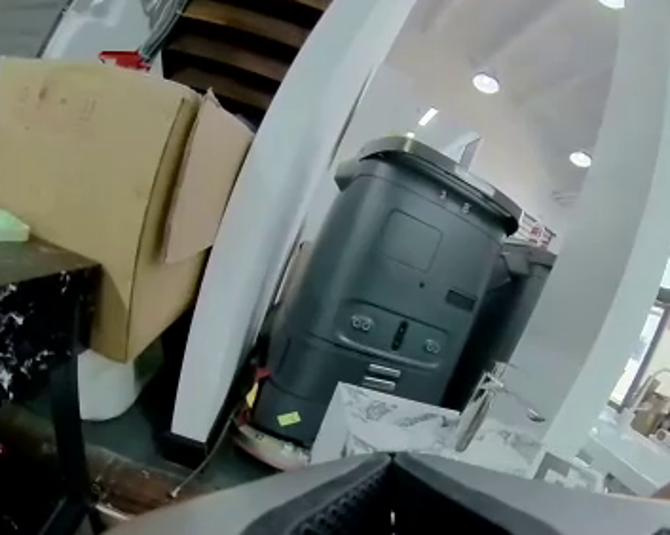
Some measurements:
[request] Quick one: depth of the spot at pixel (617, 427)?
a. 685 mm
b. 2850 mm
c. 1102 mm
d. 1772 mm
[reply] a.
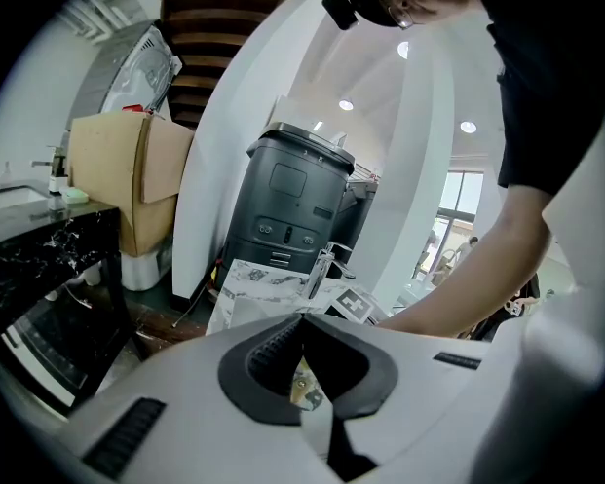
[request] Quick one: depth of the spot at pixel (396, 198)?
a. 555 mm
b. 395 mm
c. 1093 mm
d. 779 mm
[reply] a.
